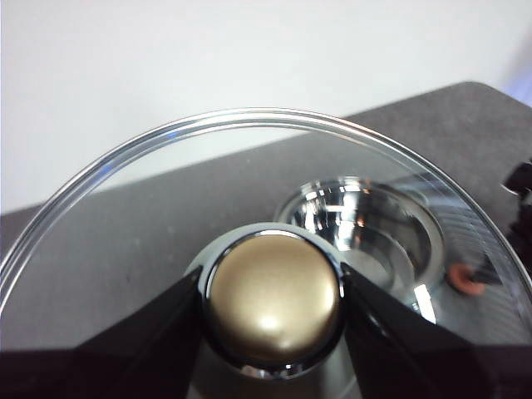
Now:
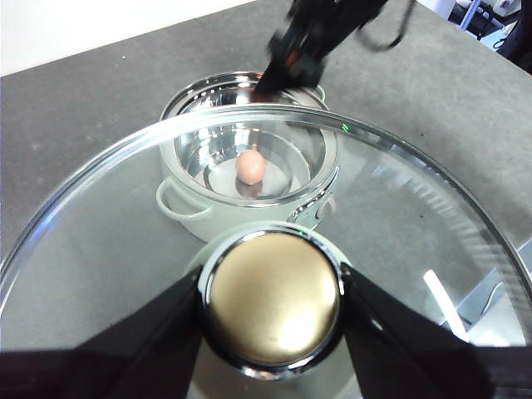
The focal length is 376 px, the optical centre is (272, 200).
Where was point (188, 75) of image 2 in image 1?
[301, 177]
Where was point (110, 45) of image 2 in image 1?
[239, 150]
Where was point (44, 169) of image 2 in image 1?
[175, 249]
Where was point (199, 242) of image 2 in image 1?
hidden
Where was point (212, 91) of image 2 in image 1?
[322, 192]
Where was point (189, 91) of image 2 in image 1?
[302, 191]
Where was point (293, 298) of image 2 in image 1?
moved
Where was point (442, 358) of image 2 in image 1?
on the gripper
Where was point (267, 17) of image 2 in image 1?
[374, 127]
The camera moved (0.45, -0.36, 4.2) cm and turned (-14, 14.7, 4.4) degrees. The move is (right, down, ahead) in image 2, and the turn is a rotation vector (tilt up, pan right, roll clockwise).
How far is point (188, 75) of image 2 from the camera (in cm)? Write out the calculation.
Match in image 1: (301, 177)
Lens distortion: small
With the camera's turn undone = (301, 177) rotated by (14, -14.7, -4.4) degrees = (197, 82)
Disparity in x = 197 - 188 = 9 px, too small to triangulate
Depth: about 74.2 cm
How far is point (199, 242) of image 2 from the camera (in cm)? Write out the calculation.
Match in image 1: hidden, so can't triangulate
Depth: about 53.7 cm
